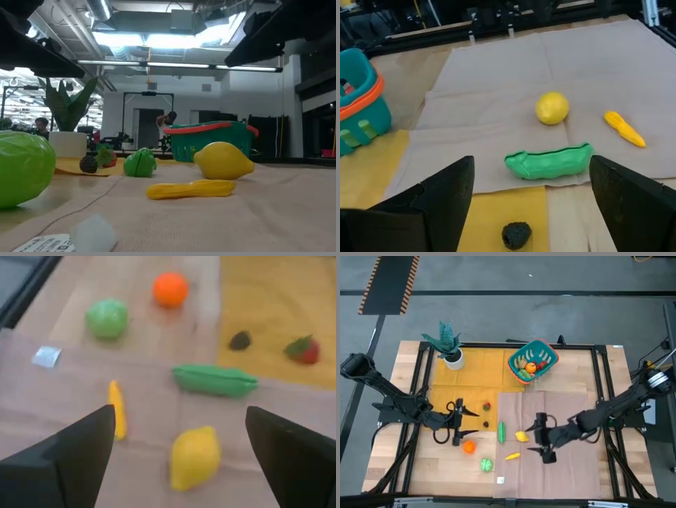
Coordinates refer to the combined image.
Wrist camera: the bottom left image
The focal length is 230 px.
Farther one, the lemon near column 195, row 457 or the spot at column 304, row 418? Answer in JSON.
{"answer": "spot at column 304, row 418"}
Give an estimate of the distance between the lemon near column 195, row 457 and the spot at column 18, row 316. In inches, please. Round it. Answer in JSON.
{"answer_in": 11}
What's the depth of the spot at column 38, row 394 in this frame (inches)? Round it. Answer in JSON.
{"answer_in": 9}
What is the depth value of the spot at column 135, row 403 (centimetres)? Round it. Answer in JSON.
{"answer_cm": 25}
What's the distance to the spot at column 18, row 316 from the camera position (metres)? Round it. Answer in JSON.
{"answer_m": 0.29}
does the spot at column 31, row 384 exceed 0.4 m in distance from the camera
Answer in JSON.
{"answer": false}
